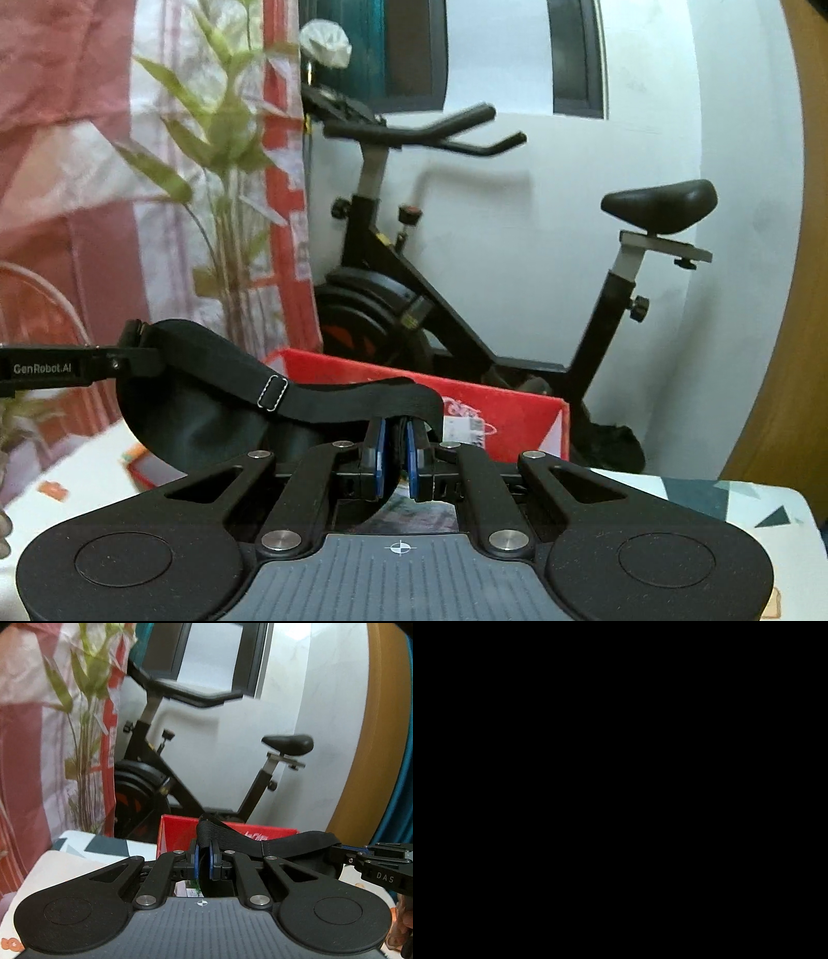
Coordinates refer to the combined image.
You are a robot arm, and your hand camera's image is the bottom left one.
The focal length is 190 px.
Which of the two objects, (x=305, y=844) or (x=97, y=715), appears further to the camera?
(x=97, y=715)

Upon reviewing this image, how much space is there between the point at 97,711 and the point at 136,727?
0.908ft

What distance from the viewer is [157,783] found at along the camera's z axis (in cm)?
80.6

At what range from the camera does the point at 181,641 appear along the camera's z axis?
91.8 cm

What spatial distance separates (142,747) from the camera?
75.8 centimetres

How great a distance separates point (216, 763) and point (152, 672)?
2.312 ft

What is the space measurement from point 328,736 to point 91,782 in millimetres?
975

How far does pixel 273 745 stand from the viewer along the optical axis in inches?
30.79

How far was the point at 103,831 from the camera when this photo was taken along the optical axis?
635mm

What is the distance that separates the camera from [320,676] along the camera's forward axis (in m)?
0.748

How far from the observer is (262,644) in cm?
91.1

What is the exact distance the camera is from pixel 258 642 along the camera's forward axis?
0.920 meters

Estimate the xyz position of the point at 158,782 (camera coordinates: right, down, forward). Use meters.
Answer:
(-0.186, -0.062, 0.806)

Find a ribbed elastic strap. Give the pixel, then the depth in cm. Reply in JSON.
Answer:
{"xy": [221, 833], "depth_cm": 16.6}

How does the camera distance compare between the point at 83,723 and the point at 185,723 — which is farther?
the point at 185,723

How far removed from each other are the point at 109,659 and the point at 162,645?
0.791 meters

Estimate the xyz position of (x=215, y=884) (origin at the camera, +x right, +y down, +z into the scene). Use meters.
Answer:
(0.010, 0.070, 0.144)

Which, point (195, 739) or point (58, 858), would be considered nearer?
point (58, 858)
